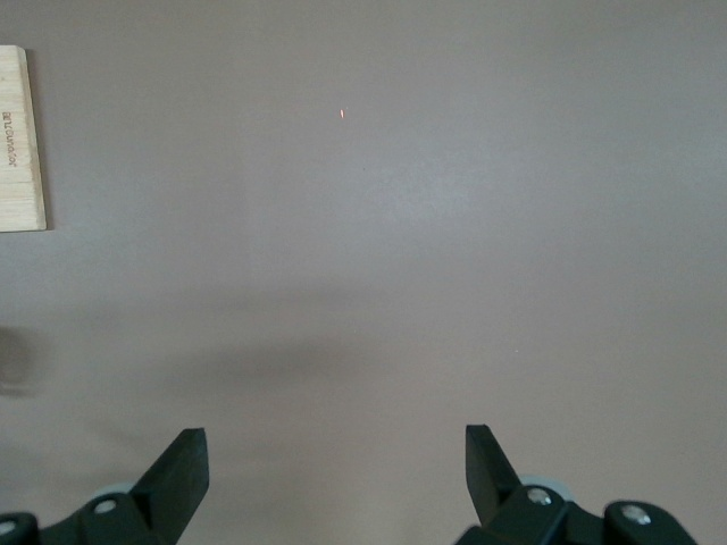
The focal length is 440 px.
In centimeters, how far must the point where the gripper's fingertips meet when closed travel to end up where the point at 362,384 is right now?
47.5

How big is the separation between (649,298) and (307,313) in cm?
48.6

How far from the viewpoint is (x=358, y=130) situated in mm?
592

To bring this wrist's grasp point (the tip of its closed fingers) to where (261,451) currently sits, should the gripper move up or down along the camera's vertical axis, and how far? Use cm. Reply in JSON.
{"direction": "down", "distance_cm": 19.8}

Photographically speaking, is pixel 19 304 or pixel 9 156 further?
pixel 19 304

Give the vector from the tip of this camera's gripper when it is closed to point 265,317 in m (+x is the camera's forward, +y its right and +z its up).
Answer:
(0.453, -0.131, -0.001)

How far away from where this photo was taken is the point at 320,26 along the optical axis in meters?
0.578

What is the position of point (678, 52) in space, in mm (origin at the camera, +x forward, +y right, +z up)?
(586, 420, 298)

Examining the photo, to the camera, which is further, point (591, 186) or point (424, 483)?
point (424, 483)

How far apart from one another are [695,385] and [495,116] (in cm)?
48.6

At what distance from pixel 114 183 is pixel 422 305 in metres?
0.455

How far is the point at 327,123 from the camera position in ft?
1.938

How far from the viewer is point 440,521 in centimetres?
65.2

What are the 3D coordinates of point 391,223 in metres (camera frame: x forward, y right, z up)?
(0.606, 0.034, 0.070)

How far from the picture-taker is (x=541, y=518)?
9.7cm

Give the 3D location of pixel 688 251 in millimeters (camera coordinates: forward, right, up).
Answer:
(614, 455, 32)

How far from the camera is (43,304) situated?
0.611 m

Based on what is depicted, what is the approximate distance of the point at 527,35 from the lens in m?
0.582

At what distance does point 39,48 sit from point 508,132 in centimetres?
63.4

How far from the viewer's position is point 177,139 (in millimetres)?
590

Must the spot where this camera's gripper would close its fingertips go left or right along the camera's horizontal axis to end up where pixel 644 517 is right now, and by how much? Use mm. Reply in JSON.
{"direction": "right", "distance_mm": 70}

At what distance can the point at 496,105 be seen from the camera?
591 mm

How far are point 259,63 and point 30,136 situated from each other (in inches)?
12.56

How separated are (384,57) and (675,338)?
570 millimetres
